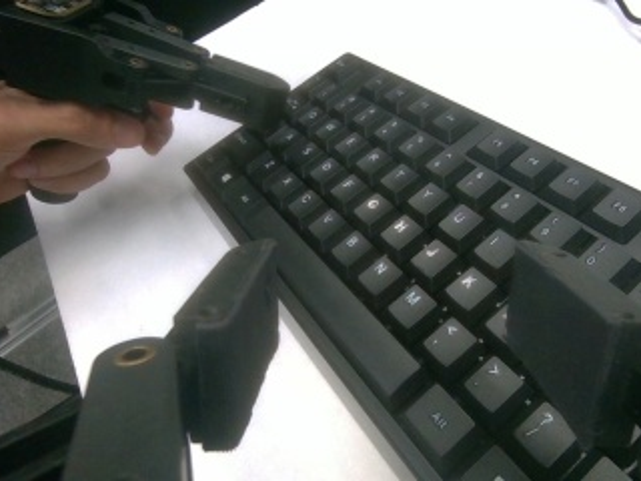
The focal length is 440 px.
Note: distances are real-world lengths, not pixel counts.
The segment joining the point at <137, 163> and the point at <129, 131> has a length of 9.1 cm.
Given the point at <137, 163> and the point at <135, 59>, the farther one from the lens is the point at <137, 163>.
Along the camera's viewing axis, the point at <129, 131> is 22.2 cm out.
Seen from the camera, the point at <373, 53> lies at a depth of 30.7 cm.
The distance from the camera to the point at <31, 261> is 138.5 cm.
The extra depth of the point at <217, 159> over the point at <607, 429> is 18.5 cm.
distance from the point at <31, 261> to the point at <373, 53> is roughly 142.6 cm
